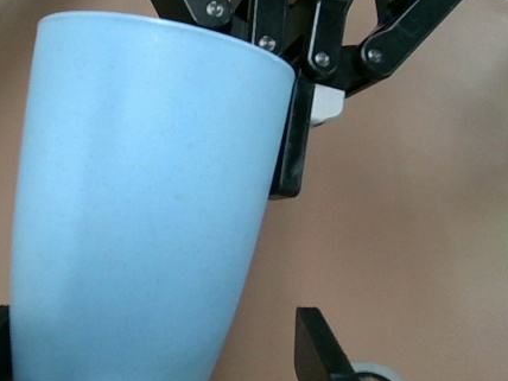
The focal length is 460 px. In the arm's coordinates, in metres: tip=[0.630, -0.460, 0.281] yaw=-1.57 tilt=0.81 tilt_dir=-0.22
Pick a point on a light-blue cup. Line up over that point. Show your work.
Light-blue cup: pixel (154, 124)
Going straight down, the gripper lands at: (162, 315)
Gap right in the picture: about -0.017 m
Gap up in the picture: about 0.011 m
Picture right, in the arm's axes = (cos(yaw), sin(yaw)) = (cos(-1.57), sin(-1.57)) = (0.001, -1.000)
Picture up, in the arm's axes = (-sin(yaw), cos(yaw)) = (1.000, 0.001)
Move = gap right * picture right + gap up * picture up = -0.017 * (0.001, -1.000) + 0.011 * (1.000, 0.001) = (0.011, 0.017) m
Target = tip + move = (0.630, -0.460) + (0.011, 0.017) = (0.641, -0.443) m
Length of the move = sqrt(0.011^2 + 0.017^2) = 0.02025 m
Lined up to begin with (within 0.02 m)? 0.02025 >= 0.02, so no
